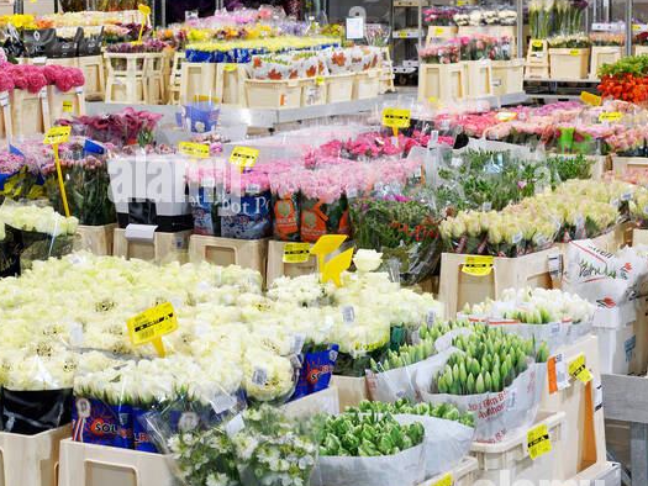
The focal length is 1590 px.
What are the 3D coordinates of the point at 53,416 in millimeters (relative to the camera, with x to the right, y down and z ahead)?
(-519, 334, 3028)

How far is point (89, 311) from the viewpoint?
12.0 feet

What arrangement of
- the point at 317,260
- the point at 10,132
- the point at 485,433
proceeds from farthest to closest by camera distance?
the point at 10,132 → the point at 317,260 → the point at 485,433

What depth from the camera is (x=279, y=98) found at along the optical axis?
33.5ft

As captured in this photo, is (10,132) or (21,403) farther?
(10,132)

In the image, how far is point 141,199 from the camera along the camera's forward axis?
18.0ft

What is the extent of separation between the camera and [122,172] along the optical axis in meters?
5.46

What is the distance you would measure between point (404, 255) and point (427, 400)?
1.63 m

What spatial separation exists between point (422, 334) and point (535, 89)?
9217mm

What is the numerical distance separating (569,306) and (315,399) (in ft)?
3.53

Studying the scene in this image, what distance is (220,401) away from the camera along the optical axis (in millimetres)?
2931

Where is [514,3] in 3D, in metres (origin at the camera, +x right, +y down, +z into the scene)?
(1.57, -1.99, 13.41)

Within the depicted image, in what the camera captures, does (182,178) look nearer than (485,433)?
No

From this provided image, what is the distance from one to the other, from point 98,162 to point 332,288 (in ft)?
6.45

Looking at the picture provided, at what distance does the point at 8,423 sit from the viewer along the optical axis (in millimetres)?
3037

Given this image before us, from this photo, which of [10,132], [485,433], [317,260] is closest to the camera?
[485,433]

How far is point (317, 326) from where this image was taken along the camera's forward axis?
3383 millimetres

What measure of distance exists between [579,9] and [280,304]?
1006cm

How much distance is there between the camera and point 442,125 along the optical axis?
297 inches

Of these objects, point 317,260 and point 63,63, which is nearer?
point 317,260

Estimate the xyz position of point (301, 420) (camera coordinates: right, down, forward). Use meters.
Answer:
(-0.04, 0.32, 2.88)

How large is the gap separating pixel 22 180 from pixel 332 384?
8.78 feet

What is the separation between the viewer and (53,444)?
3.01 m
